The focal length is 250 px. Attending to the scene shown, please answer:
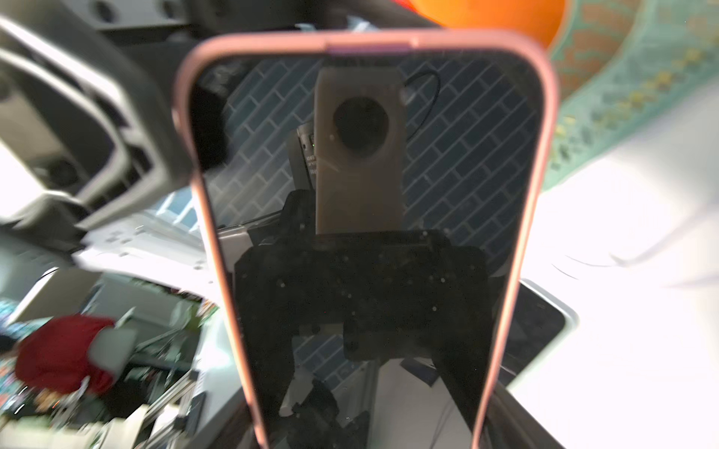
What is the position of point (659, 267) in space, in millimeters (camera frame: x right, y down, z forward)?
(249, 27, 211)

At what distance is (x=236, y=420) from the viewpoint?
0.232ft

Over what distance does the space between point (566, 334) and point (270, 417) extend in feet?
0.864

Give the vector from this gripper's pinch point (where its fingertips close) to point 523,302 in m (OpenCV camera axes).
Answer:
(0.164, 0.017, 0.164)

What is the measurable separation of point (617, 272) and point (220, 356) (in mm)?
810

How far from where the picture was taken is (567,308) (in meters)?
0.238

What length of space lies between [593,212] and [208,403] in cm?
80.6

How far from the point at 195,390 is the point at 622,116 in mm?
974

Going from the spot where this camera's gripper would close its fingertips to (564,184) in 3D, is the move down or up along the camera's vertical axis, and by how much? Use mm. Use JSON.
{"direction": "up", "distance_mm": 103}

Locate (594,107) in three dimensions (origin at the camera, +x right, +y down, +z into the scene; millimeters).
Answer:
(228, -115, 248)

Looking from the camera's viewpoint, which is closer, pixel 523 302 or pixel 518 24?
pixel 523 302

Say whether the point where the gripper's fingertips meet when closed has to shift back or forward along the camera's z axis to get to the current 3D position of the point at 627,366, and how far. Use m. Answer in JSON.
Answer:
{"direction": "forward", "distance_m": 0.101}

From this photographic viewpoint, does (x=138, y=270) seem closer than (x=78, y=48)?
No

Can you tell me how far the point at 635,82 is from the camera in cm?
24.0

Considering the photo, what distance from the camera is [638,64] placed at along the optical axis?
0.229 metres

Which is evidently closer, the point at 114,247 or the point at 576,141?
the point at 576,141

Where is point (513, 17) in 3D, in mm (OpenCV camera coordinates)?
(169, -226, 284)

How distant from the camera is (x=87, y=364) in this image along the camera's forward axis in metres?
1.702

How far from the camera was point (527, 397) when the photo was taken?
0.226 metres

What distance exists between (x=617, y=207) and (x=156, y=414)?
1.087 metres

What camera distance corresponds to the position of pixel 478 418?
0.266 feet

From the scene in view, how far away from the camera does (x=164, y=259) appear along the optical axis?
327 millimetres

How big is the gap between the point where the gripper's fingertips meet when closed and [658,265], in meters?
0.276

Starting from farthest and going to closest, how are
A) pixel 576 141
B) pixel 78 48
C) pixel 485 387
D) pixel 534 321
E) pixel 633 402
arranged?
1. pixel 576 141
2. pixel 534 321
3. pixel 633 402
4. pixel 485 387
5. pixel 78 48

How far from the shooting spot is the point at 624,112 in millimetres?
257

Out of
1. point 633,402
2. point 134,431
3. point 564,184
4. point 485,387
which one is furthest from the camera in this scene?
point 134,431

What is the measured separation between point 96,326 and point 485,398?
2.627 meters
